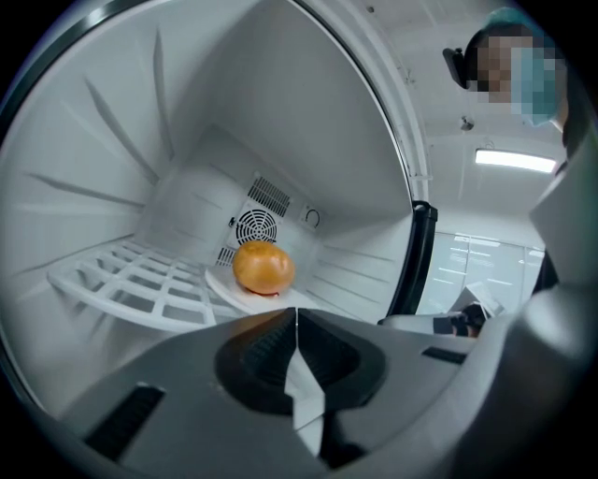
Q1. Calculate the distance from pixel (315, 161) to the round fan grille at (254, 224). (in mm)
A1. Pixel (315, 161) and the round fan grille at (254, 224) are 155 mm apart.

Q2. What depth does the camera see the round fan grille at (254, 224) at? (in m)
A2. Seen from the camera, the round fan grille at (254, 224) lies at a depth of 0.252 m.

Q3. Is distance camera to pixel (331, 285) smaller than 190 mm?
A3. No

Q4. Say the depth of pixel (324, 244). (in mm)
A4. Pixel (324, 244) is at a depth of 358 mm.

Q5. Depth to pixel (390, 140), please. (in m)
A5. Pixel (390, 140) is at a depth of 0.132 m.

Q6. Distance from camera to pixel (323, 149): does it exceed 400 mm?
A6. No

